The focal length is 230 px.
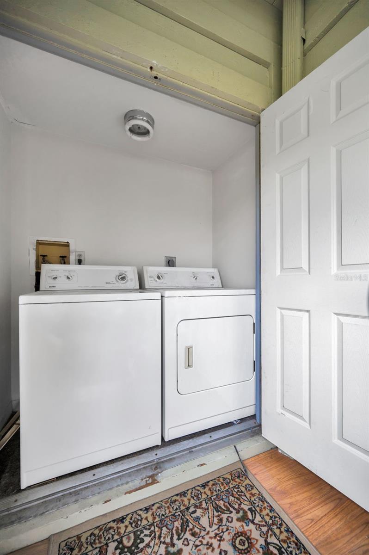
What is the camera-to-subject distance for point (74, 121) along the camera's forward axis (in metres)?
1.68

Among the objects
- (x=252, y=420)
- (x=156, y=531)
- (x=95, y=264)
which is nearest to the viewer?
(x=156, y=531)

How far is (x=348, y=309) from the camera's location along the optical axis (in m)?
0.98

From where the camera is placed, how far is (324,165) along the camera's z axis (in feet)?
3.50

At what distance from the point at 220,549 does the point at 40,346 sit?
3.59 ft

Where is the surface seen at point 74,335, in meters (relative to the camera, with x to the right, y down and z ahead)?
(-0.54, 0.28, 1.10)

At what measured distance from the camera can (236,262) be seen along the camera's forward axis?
6.66 feet

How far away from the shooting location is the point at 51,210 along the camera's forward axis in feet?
5.95

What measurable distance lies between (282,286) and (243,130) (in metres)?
1.32

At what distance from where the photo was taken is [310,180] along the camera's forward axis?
113 centimetres

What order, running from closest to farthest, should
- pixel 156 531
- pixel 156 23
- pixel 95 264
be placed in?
pixel 156 531, pixel 156 23, pixel 95 264

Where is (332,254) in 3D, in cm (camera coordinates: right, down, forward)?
(68, -11, 104)

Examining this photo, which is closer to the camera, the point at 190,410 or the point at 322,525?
the point at 322,525

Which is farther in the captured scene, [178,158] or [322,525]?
[178,158]

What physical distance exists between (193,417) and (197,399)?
0.11 meters

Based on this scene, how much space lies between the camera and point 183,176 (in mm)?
2314

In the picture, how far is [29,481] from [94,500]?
311 millimetres

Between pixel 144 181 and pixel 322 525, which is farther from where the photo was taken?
pixel 144 181

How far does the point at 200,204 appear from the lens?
2393 mm

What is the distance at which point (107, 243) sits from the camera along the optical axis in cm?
200

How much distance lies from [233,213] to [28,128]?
177 cm

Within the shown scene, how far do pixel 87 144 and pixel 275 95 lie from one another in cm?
149

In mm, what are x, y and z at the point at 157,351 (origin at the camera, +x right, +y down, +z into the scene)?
(-154, 423, 1294)
